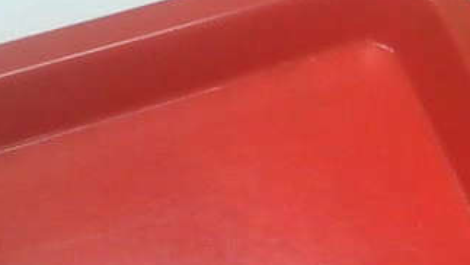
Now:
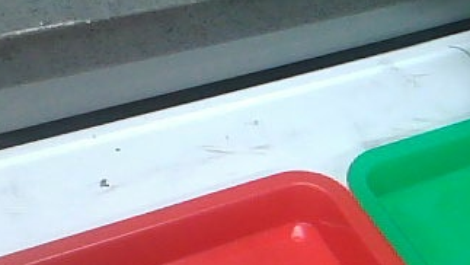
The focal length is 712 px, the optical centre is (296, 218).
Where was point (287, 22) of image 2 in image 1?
out of view
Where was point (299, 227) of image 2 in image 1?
[370, 51]
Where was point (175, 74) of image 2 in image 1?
out of view
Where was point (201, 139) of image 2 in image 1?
out of view
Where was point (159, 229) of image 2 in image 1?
[129, 50]
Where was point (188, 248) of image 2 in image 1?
[181, 80]
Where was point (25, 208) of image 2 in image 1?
out of view
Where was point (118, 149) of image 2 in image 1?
out of view
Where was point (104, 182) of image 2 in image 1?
out of view
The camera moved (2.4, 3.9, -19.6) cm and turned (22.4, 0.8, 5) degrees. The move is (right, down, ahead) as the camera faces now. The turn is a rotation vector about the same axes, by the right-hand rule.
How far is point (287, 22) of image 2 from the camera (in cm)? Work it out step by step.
Same point in image 1: out of view, so can't triangulate
Estimated depth ≈ 55.6 cm
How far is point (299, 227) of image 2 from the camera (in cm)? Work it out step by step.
Same point in image 1: (370, 51)
Lens distortion: small
Corrected for the turn = (370, 51) rotated by (-22.4, -0.8, -5) degrees = (356, 328)
Shift in y = 328 − 227 = 101 px
Pixels from centre = 328 − 218 = 110 px
Depth = (focal length × move down − pixels from centre × move ahead) / shift = (712 × 3.9 − 110 × (-19.6)) / 101 = (2776.8 − (-2156)) / 101 = 4932.8 / 101 = 48.8 cm
